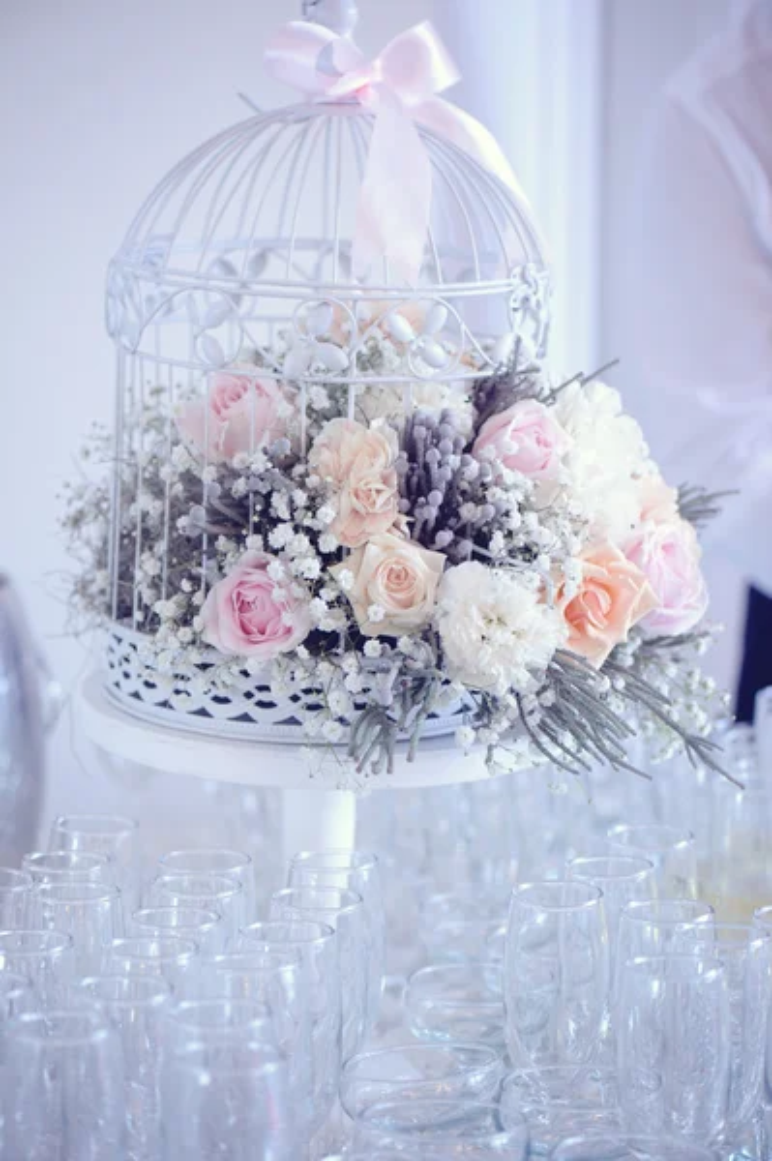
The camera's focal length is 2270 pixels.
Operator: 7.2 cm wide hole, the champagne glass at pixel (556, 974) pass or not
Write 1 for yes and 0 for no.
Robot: 1
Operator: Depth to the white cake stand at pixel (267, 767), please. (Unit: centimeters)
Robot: Looks like 131 cm.
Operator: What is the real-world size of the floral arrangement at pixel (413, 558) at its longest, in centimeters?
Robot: Roughly 37 cm.
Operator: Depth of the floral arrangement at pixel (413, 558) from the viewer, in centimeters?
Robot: Estimated at 126 cm.
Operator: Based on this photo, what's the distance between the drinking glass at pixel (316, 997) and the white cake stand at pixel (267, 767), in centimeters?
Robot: Straight line: 18 cm.
